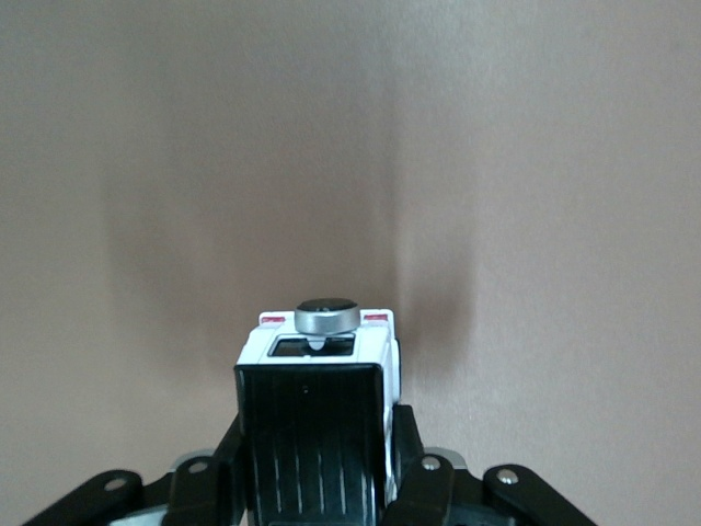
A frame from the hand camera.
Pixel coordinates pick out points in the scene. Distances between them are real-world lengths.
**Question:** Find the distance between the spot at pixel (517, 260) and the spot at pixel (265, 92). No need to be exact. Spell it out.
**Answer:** eleven centimetres

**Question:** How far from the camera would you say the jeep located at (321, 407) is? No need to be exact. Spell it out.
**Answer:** twelve centimetres

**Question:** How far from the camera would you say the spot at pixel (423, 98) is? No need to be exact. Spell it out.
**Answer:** fifteen centimetres

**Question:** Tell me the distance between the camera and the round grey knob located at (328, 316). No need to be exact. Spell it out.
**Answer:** thirteen centimetres

